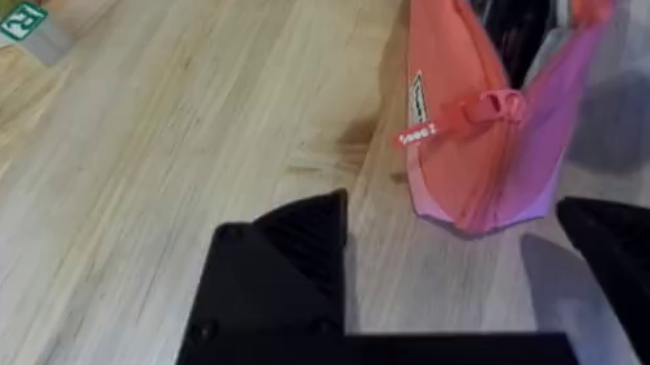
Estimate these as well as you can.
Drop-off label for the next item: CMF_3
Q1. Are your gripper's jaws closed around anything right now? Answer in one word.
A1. No

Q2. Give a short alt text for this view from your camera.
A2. Black gripper near a coral and purple zippered pouch

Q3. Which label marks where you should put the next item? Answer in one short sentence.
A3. The next item should go to CMF_3.

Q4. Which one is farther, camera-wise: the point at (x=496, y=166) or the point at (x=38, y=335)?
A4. The point at (x=38, y=335)

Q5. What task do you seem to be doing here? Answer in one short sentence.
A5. I seem to be reaching towards an open zippered pouch, perhaps to pick it up or put something in it.

